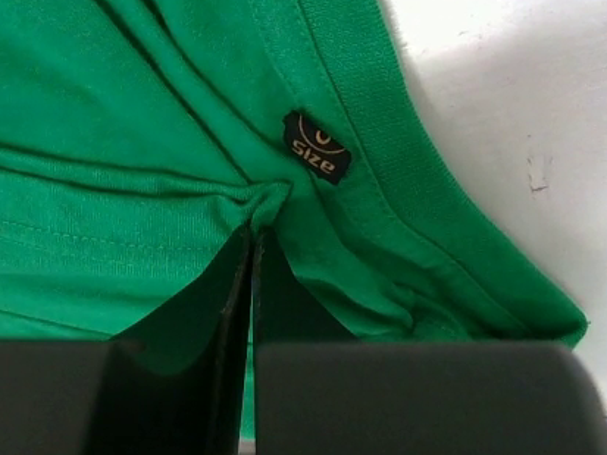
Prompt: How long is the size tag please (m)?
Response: 0.02 m

